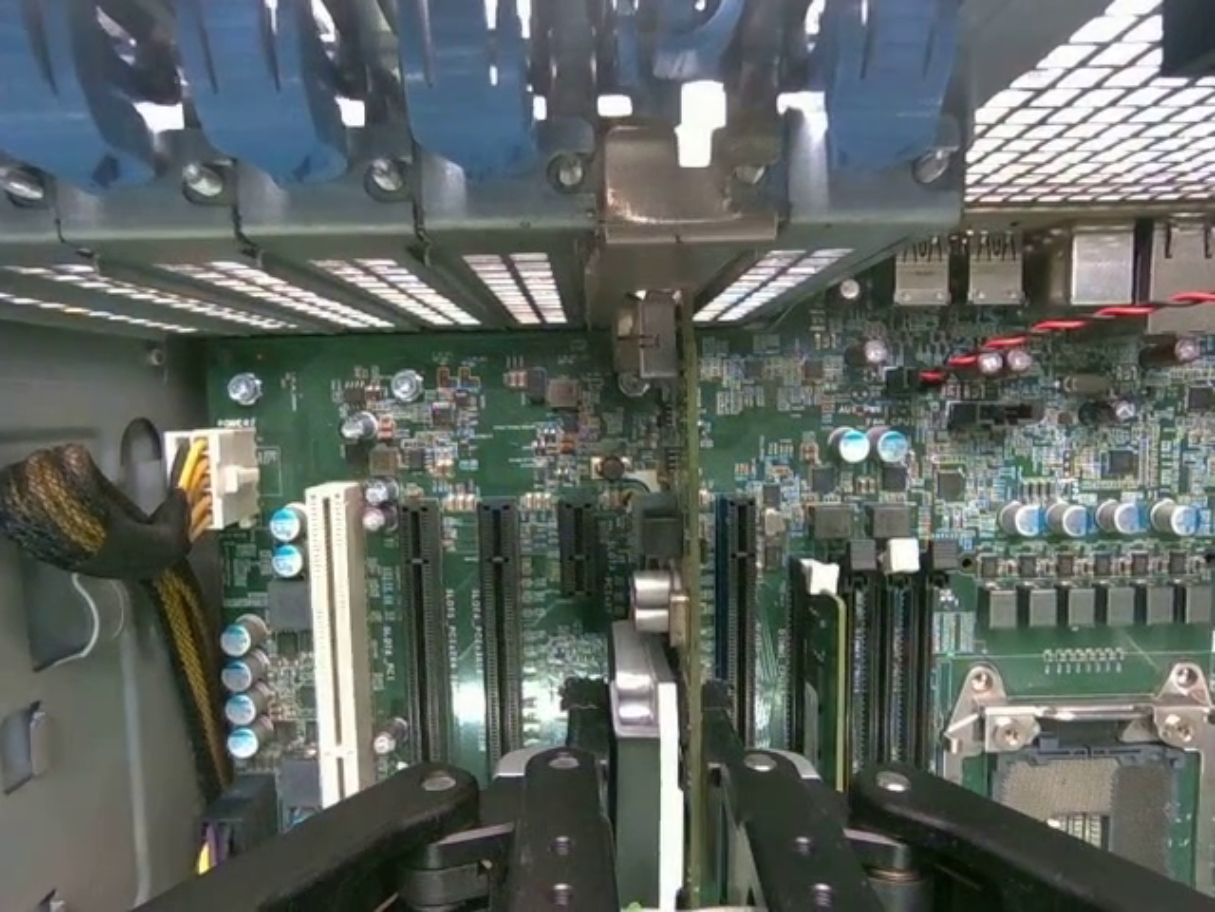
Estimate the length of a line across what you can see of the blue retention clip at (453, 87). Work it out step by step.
True size ≈ 1.1 cm
Edges: (407, 92), (526, 81)
Apparent size = √((526 − 407)² + (92 − 81)²) = 120 px
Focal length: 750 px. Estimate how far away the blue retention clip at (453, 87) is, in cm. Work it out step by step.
Depth = focal length × true size ÷ apparent size = 750 × 1.1 ÷ 120 = 6.9 cm
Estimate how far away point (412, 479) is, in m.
0.194
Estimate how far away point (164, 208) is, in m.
0.083
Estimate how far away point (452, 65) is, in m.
0.067
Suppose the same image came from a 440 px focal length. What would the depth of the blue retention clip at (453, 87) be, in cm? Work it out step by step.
Depth = focal length × true size ÷ apparent size = 440 × 1.1 ÷ 120 = 4.0 cm
